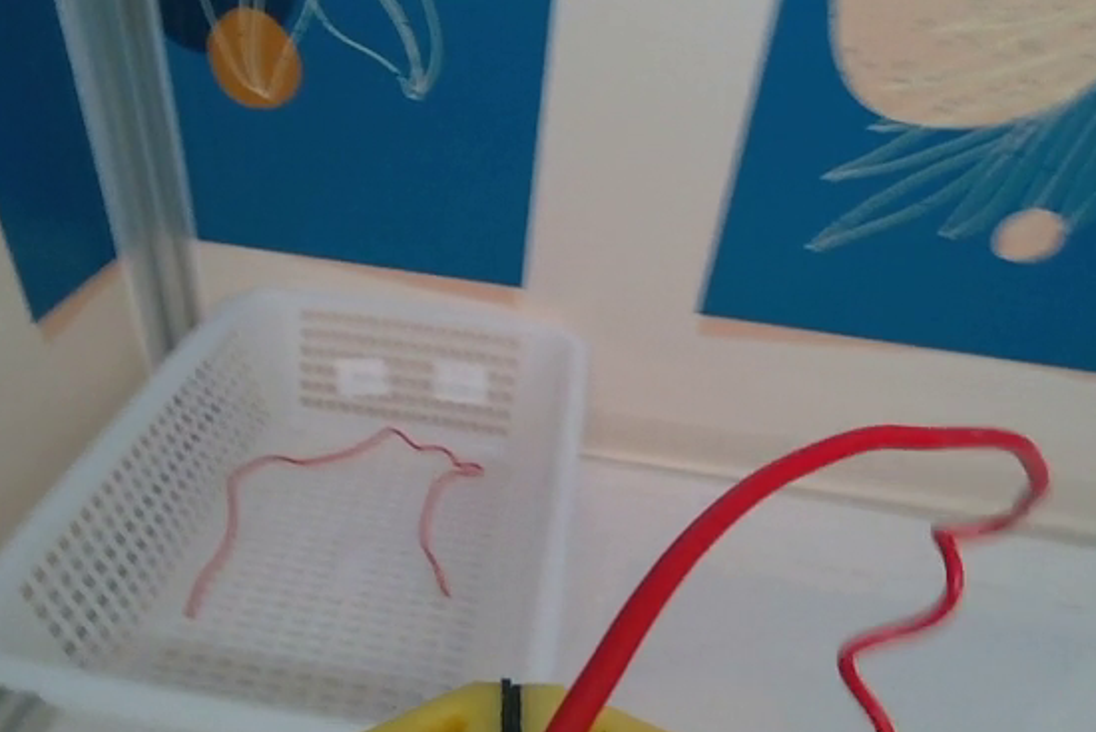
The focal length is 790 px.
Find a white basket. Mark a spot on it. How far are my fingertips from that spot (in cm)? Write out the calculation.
Where the fingertips would meet: at (514, 725), depth ≈ 9.4 cm
White basket: at (325, 633), depth ≈ 46.2 cm
Forward = object depth - fingertip depth = 46.2 - 9.4 = 36.8 cm
Right of the fingertips ≈ -10.5 cm
Down from the fingertips ≈ 8.3 cm
Distance = √(forward² + right² + down²) = √(36.8² + (-10.5)² + 8.3²) = 39.2 cm
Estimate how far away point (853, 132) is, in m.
0.466
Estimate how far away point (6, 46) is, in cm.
41.8
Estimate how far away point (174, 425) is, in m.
0.485
